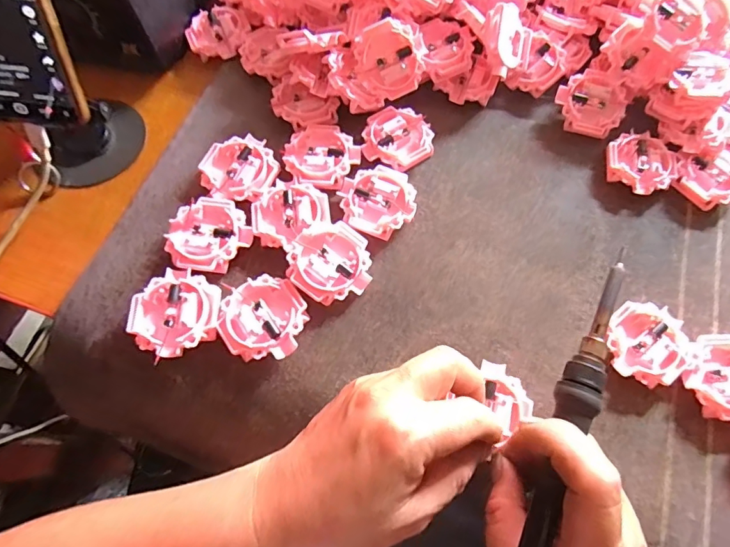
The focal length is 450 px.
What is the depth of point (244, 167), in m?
0.329
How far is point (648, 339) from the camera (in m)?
0.293
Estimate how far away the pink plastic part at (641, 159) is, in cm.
35.7
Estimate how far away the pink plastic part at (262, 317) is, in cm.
29.1
